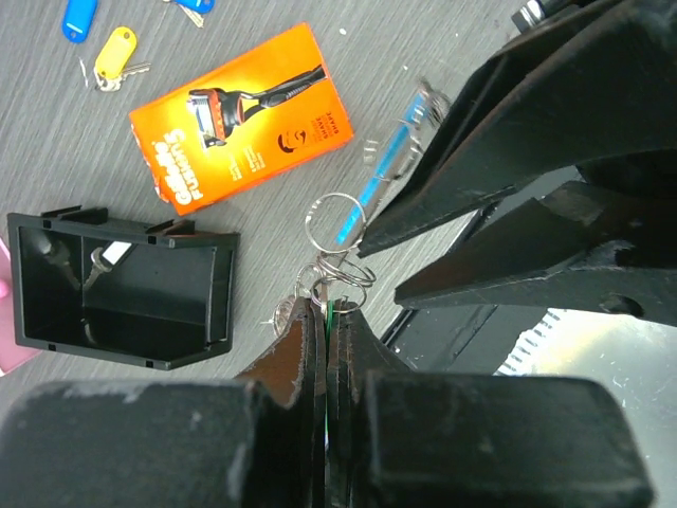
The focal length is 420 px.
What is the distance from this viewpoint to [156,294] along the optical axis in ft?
1.388

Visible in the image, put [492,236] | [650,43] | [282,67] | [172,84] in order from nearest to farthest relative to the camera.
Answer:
[650,43], [492,236], [282,67], [172,84]

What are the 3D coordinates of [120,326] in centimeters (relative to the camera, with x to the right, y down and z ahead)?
(-21.4, 6.9, 40.3)

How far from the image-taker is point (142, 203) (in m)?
0.402

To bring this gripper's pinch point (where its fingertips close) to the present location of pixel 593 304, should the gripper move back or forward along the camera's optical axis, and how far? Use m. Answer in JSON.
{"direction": "back", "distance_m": 0.043}

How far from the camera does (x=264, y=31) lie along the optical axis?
1.174 feet

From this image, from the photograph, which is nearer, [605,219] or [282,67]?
[605,219]

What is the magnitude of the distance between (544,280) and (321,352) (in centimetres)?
6.3

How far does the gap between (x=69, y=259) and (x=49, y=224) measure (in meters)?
0.076

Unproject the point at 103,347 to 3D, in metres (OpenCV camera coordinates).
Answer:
(-0.207, 0.080, 0.362)

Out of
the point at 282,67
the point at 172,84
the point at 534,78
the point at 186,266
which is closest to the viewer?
the point at 534,78

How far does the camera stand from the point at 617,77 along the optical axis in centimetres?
6.2

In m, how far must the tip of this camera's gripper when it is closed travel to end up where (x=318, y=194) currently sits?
0.252

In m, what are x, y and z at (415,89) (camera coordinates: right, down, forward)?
(0.066, -0.146, 0.361)

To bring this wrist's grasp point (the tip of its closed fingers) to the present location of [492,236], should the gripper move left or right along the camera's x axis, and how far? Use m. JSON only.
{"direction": "right", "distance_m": 0.057}

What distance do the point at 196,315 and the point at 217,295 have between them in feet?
0.213

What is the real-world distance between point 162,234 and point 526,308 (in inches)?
13.23

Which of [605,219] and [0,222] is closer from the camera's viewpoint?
[605,219]

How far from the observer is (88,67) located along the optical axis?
0.375 metres

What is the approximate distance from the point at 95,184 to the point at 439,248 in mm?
338

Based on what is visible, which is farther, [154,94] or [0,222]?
[0,222]

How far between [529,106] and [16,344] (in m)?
0.437

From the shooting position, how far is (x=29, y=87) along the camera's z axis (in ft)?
1.256

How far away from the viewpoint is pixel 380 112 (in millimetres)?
368

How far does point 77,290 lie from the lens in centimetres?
42.0

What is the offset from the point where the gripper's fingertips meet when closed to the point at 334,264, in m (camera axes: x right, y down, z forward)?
(-0.001, -0.011, 0.254)

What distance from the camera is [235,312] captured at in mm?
424
